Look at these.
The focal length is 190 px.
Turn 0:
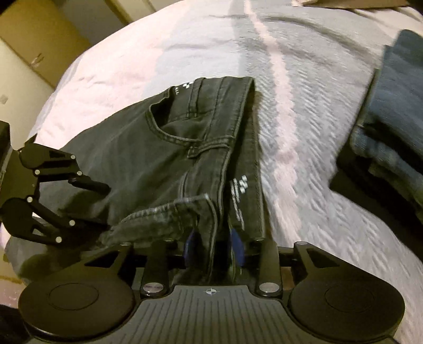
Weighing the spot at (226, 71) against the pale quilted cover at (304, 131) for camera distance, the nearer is the pale quilted cover at (304, 131).
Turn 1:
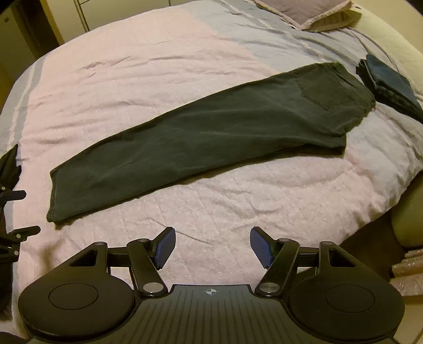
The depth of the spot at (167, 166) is 344 mm.
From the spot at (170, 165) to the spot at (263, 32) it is 655 mm.
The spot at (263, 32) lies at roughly 567 mm from the camera.
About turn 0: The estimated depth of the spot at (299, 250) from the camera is 78 mm.
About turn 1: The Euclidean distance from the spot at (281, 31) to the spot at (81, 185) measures 869 mm.
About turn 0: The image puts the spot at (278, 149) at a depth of 211 mm.
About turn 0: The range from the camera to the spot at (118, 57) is 614 mm.
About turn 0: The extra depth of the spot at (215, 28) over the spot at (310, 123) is 206 mm.
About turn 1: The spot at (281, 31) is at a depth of 572 mm.
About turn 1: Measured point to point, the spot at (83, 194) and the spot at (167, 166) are 181 mm apart.
